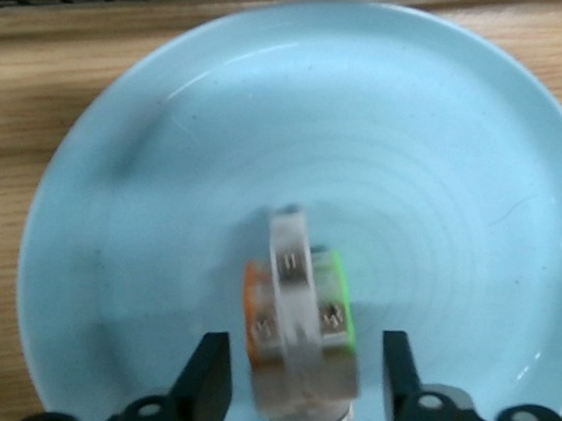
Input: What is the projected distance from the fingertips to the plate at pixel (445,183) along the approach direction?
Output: About 1.9 centimeters
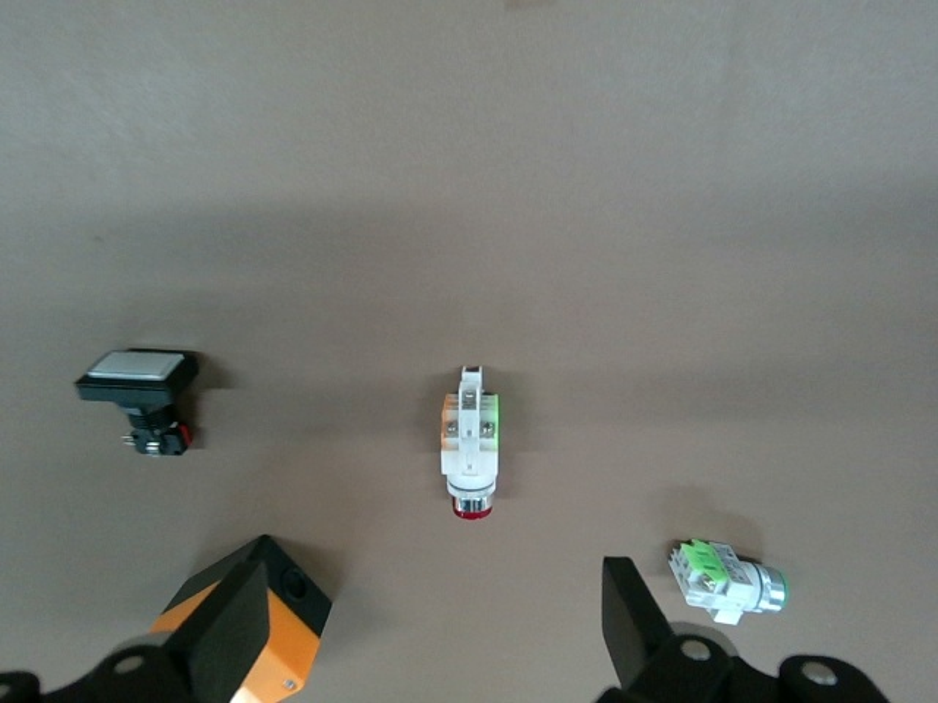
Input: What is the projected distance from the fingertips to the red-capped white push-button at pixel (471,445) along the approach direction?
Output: About 13.1 centimeters
